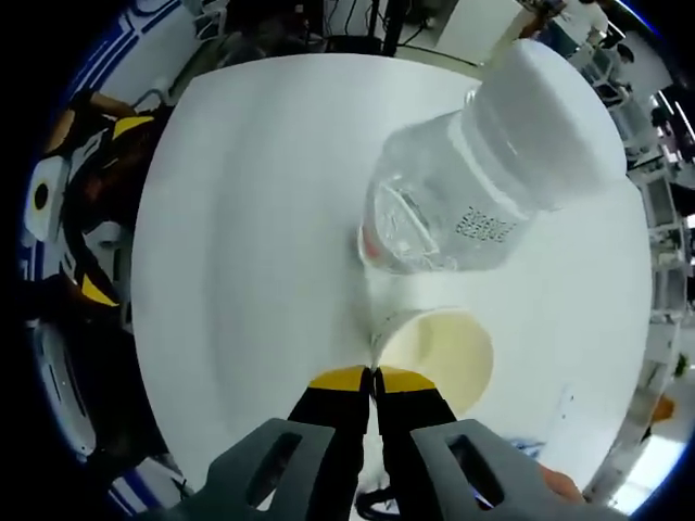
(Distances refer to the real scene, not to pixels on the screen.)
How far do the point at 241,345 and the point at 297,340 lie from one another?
5.6 cm

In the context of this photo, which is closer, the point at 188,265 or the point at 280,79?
the point at 188,265

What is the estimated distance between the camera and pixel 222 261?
181mm

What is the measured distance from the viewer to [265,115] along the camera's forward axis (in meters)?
0.193

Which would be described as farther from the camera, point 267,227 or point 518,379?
point 518,379

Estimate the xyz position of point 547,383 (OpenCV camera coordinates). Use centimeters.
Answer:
(24.8, 16.7, 21.6)

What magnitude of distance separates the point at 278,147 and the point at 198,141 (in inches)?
4.39

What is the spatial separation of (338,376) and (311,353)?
103 mm

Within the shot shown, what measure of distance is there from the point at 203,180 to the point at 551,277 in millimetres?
416

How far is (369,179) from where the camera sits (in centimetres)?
20.3

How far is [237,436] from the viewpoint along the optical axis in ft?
0.549

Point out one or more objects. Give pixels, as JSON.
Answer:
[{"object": "paper cup", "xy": [436, 353]}, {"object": "water bottle", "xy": [479, 185]}]

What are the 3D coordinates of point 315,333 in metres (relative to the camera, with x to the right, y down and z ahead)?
(-0.047, 0.060, 0.189)

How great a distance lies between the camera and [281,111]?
0.642 ft

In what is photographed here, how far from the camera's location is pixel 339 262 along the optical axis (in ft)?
0.640

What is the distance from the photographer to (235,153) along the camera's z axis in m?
0.187

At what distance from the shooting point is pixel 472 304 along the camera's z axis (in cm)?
20.7

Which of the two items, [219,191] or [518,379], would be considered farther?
[518,379]
